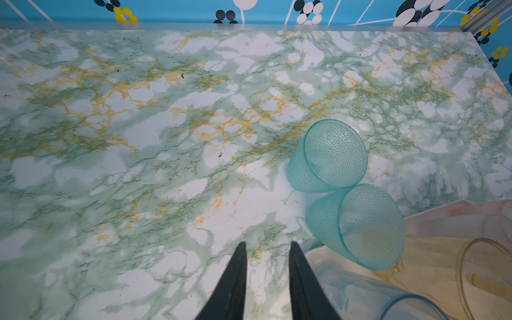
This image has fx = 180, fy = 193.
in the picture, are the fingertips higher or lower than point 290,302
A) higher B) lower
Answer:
A) higher
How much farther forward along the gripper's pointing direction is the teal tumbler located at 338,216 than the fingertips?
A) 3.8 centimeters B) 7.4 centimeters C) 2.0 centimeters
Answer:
B) 7.4 centimeters
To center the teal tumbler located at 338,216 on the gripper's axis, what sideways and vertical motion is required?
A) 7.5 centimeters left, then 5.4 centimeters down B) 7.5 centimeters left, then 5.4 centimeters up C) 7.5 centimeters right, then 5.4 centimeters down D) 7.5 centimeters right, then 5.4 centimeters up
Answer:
C) 7.5 centimeters right, then 5.4 centimeters down
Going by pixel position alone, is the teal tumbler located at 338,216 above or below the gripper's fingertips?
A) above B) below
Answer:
A) above
